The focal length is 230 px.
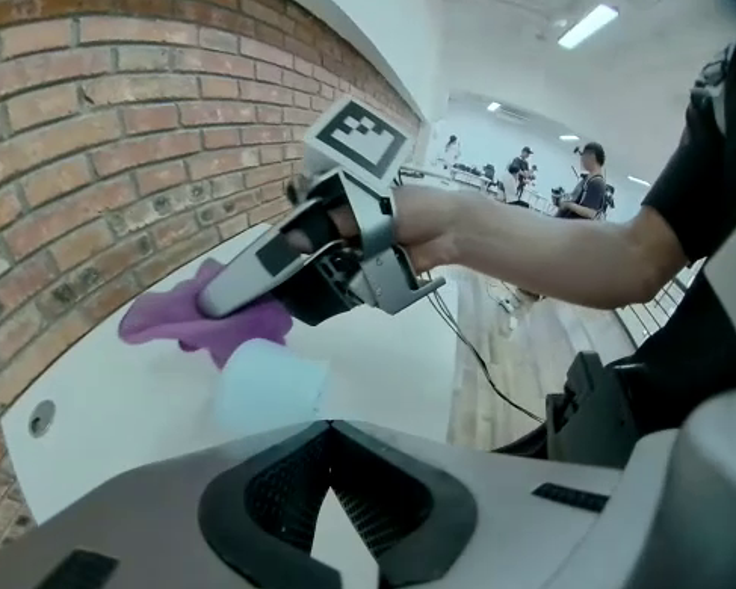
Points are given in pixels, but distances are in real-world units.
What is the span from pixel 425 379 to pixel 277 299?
27.3 centimetres

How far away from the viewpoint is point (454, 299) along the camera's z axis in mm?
538

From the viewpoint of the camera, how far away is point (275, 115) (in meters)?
0.559

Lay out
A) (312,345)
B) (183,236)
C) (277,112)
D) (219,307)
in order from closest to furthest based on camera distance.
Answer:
(219,307)
(312,345)
(183,236)
(277,112)

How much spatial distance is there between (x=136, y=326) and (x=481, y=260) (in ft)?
0.918

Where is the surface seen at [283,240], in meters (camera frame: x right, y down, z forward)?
(-0.052, -0.034, 0.134)

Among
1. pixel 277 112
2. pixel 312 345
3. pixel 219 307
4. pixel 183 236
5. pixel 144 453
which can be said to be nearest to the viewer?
pixel 219 307

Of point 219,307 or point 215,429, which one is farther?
point 215,429

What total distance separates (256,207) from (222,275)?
2.004ft

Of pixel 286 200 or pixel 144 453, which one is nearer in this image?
pixel 144 453

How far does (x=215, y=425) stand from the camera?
0.216 metres

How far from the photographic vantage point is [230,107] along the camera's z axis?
403 mm

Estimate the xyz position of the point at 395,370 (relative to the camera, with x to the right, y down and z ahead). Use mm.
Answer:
(44, 118, 348)

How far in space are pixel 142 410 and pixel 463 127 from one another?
198.53 inches

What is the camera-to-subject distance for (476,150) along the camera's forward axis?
3695mm

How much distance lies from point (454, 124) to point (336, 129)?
188.97 inches

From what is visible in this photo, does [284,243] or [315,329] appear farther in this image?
[315,329]

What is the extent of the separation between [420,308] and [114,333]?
1.962 ft

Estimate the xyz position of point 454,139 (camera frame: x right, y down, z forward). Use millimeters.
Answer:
(1618, -2770, 3721)

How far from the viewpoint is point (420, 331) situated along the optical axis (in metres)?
0.429

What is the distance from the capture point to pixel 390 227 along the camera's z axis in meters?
0.151

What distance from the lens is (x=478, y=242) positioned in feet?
0.633

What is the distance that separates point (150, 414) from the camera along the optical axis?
0.190m
